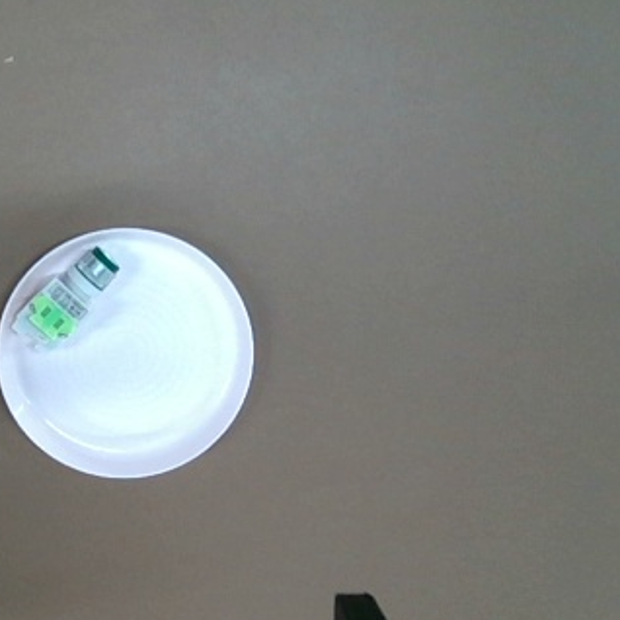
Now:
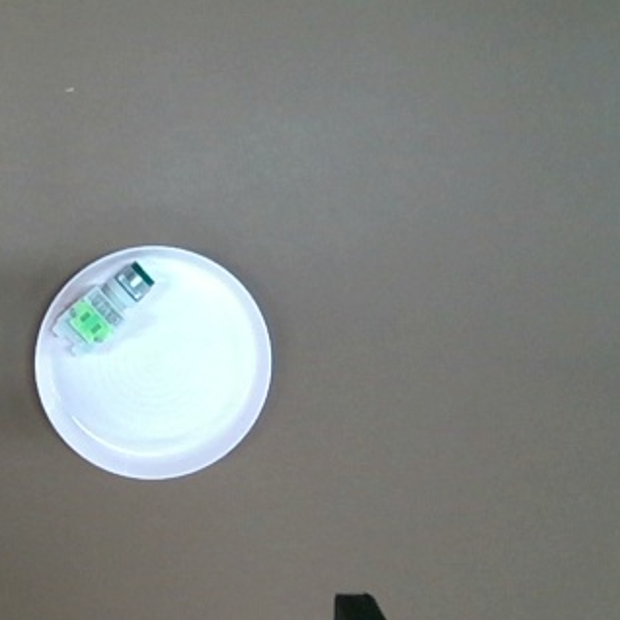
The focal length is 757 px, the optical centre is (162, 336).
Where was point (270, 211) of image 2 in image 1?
[241, 179]
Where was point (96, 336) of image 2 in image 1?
[60, 331]
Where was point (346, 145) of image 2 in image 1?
[320, 100]
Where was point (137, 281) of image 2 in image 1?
[99, 269]
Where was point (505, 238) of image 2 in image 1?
[502, 191]
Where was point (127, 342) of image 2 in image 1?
[95, 333]
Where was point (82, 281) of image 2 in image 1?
[41, 272]
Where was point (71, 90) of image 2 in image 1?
[10, 60]
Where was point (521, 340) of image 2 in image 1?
[523, 300]
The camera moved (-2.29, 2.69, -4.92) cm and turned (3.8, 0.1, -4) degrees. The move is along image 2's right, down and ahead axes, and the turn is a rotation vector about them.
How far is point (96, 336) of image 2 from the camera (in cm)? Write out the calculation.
In image 1: (60, 331)
Lens distortion: small
Corrected for the turn = (60, 331) rotated by (-3.8, -0.1, 4) degrees = (57, 374)
Shift in x = 57 - 96 = -39 px
Pixels from centre = 57 - 162 = -105 px
Depth = (focal length * move right - pixels from centre * move ahead) / shift = (757 * (-2.29) - (-105) * (-4.92)) / (-39) = (-1733.53 - 516.6) / (-39) = -2250.13 / (-39) = 57.7 cm
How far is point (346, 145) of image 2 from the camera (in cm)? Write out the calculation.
In image 1: (320, 100)
Lens distortion: small
Corrected for the turn = (320, 100) rotated by (-3.8, -0.1, 4) degrees = (330, 165)
Shift in y = 165 - 145 = 20 px
Pixels from centre = 165 - 336 = -171 px
Depth = (focal length * move down - pixels from centre * move ahead) / shift = (757 * 2.69 - (-171) * (-4.92)) / 20 = (2036.33 - 841.32) / 20 = 1195.01 / 20 = 59.8 cm
